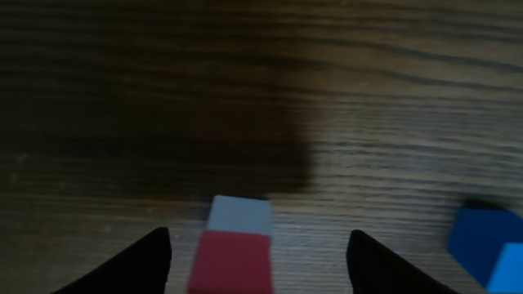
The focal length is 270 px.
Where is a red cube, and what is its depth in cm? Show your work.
Location: (231, 261)
Endpoints: (194, 262), (270, 262)
Apparent size = 270 - 194 = 76 px
Physical size ≈ 2.4 cm
Depth = focal length · physical size / apparent size = 270 · 2.4 / 76 = 8.5 cm
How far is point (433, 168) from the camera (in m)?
0.12
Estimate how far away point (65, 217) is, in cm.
12.7
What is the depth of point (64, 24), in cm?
10.1
